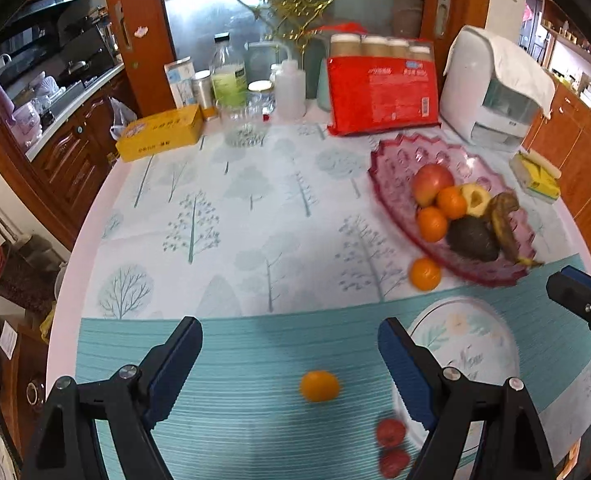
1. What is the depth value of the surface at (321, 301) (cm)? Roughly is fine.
About 28 centimeters.
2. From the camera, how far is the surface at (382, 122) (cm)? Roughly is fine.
About 44 centimeters.
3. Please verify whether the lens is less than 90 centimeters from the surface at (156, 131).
Yes.
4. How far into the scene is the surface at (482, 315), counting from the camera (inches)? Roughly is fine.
About 10 inches.
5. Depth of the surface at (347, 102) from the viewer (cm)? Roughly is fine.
About 40 centimeters.
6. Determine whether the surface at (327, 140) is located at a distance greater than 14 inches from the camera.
Yes.
